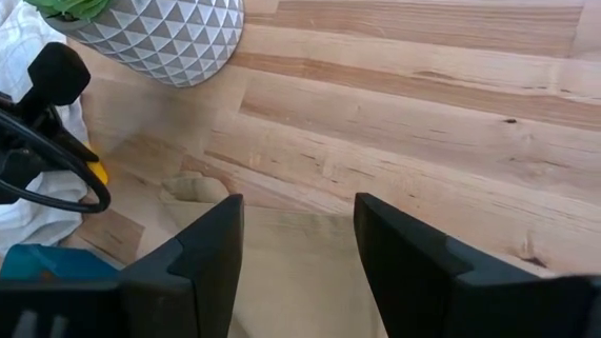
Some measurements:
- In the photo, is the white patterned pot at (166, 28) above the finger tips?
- Yes.
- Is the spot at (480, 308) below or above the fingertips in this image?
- The spot at (480, 308) appears below the fingertips in the image.
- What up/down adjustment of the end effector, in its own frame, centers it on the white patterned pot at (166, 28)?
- The gripper should go 5.0 cm up.
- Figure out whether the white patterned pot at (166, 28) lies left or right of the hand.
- Pretty sure it's left.
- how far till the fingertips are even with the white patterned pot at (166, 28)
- It's 18.2 cm.
